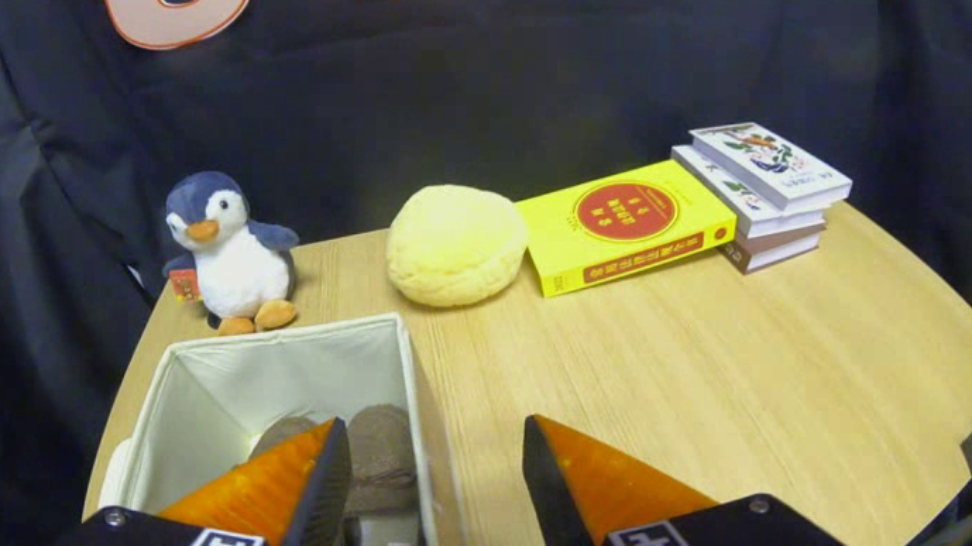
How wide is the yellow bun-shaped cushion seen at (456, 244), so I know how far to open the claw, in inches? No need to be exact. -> 6 in
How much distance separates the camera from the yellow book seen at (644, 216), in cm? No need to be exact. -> 54 cm
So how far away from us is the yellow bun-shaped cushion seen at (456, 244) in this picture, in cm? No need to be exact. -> 48 cm
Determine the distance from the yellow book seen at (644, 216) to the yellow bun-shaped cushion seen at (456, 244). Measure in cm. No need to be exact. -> 25 cm
